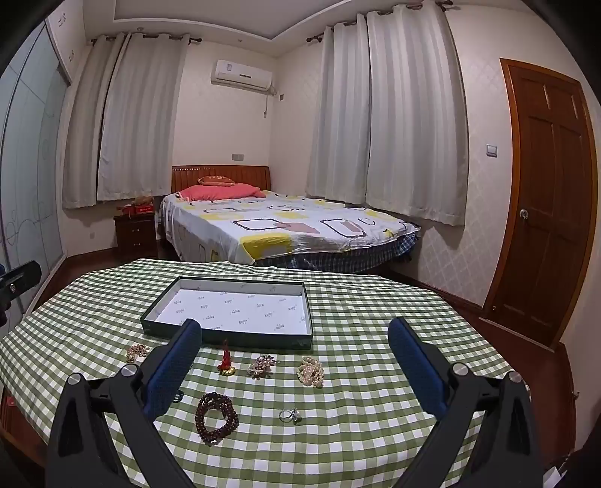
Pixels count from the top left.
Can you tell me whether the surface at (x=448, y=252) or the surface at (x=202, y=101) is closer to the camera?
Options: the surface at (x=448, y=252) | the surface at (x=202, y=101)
the surface at (x=448, y=252)

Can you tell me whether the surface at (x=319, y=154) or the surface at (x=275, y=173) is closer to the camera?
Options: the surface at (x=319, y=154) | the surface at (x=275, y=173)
the surface at (x=319, y=154)

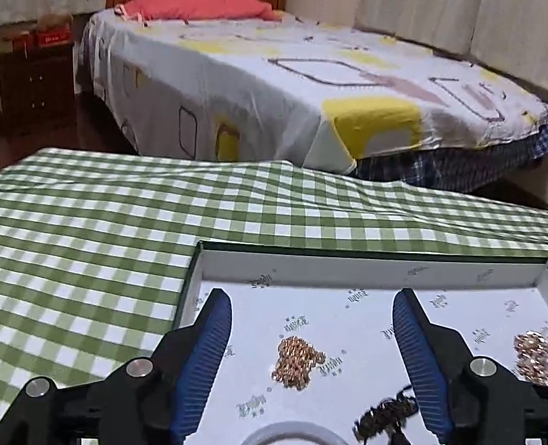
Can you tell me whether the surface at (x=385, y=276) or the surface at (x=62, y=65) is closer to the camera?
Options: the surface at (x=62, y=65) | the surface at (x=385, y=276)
the surface at (x=385, y=276)

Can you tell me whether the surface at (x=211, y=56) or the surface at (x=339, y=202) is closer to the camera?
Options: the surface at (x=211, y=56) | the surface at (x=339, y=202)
the surface at (x=339, y=202)

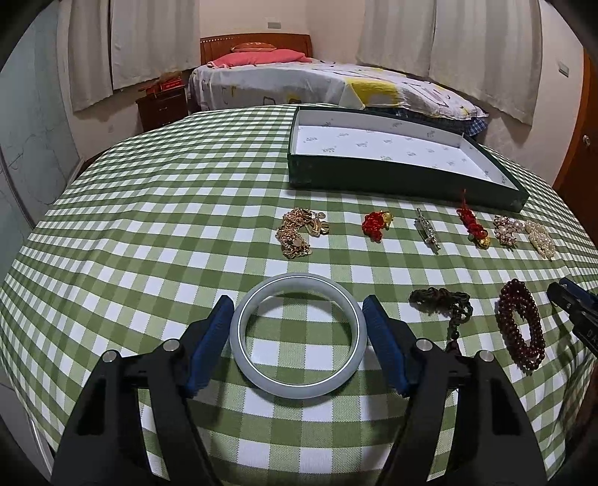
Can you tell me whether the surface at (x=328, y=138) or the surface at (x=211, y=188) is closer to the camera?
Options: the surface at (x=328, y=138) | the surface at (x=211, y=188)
the surface at (x=211, y=188)

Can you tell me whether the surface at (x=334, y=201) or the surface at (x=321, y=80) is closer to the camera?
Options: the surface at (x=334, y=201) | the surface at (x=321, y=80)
the surface at (x=334, y=201)

